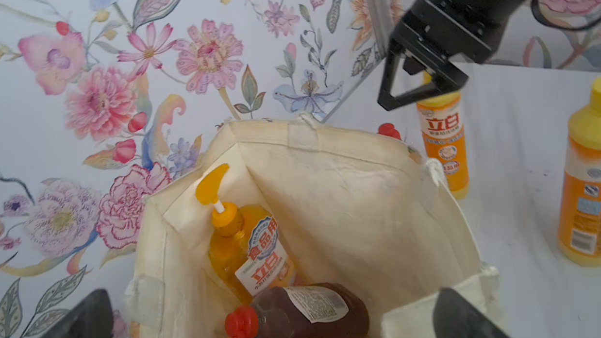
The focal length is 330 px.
Along the tool's pointing axis, how far past the tip is the orange pump bottle near (251, 259), in meters?
0.212

Where is the orange pump bottle near (251, 259) left-right relative to the gripper fingers, and how far, in meters? Positive means right.
-0.027

